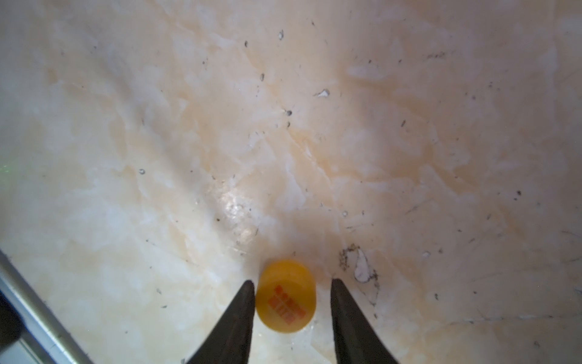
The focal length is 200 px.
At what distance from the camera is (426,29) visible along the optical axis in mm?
93

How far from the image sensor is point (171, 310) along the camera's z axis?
4.35 inches

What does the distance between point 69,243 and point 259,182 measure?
107mm

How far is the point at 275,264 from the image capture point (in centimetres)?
10.3

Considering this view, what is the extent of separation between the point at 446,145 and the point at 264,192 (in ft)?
0.297

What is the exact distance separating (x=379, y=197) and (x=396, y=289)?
0.046 metres

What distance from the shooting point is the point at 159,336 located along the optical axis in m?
0.112

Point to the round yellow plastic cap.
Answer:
(284, 299)

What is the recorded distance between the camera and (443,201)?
0.101 metres

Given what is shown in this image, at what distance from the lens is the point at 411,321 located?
0.353 ft

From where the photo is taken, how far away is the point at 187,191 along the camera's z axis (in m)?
0.103

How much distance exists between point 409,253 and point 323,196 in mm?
52

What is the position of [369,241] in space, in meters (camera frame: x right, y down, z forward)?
(0.039, 0.030, 0.104)

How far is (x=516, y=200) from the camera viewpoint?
100mm

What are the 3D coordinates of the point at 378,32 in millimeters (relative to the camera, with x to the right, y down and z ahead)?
(39, -62, 93)
